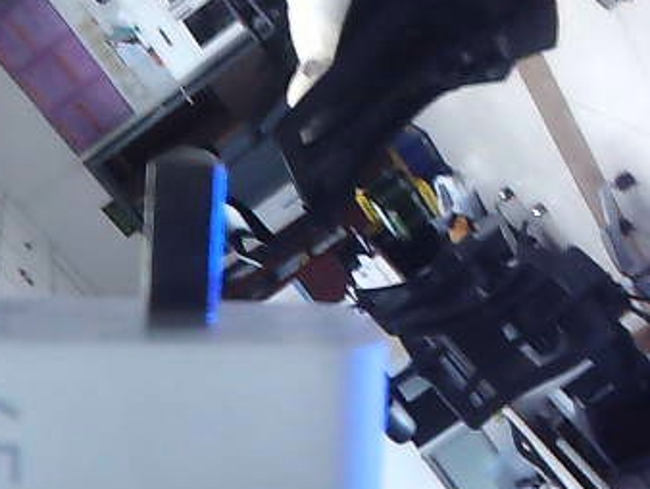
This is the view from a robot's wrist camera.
**From the camera's point of view, is the spot at <558, 124> or the spot at <547, 235> farther away?**
the spot at <547, 235>

**What distance is there between the spot at <547, 235> and the spot at <83, 85> (cm)?**
370 cm

**What's the depth to the spot at <591, 93> (cm)?**
282 cm

